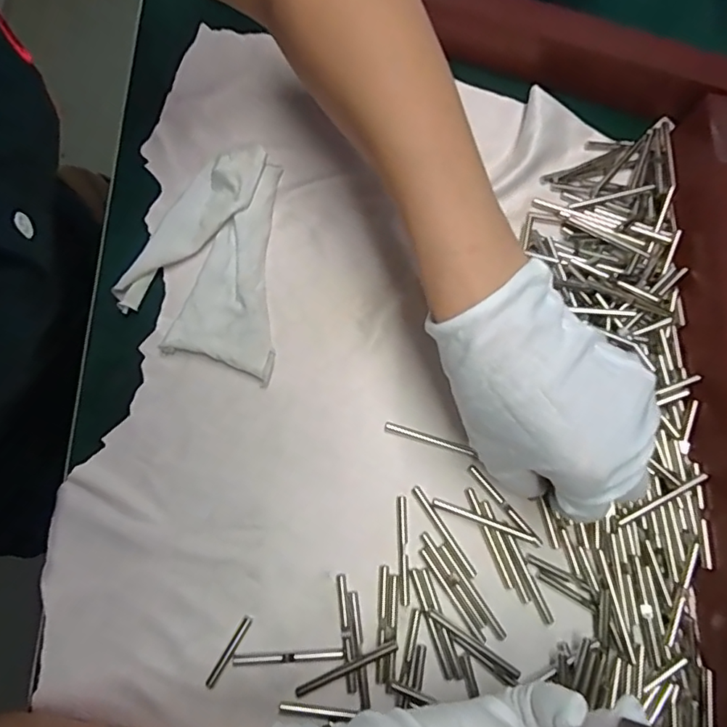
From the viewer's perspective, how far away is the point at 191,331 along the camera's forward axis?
0.959 ft

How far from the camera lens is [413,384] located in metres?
0.305

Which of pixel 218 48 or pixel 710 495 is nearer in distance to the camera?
pixel 710 495

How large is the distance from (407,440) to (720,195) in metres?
0.238

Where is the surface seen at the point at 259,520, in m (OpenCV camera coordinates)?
(-0.055, 0.083, 0.278)

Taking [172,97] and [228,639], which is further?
[172,97]

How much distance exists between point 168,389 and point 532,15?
0.320 metres

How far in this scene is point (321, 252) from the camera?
32.0 centimetres

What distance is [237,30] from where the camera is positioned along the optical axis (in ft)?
1.167

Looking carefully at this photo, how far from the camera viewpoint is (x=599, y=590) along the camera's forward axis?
0.898ft

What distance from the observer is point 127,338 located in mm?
295

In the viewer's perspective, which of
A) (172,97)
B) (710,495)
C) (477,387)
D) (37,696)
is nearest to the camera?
(477,387)

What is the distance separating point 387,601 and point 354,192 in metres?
0.235

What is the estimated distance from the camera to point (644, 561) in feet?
0.909

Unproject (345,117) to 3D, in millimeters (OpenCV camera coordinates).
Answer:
(-8, -112, 241)

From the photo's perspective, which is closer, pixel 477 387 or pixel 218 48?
pixel 477 387

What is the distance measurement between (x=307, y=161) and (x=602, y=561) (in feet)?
0.942

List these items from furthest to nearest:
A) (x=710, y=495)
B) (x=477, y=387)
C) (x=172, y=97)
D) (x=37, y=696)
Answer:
(x=172, y=97)
(x=710, y=495)
(x=37, y=696)
(x=477, y=387)

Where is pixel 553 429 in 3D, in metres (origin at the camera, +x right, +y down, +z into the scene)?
(0.078, 0.027, 0.215)

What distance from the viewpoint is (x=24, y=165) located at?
21.2cm

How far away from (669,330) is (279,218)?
24.2 centimetres

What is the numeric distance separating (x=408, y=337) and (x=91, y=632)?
22.4 centimetres

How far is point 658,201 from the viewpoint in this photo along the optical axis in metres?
0.336
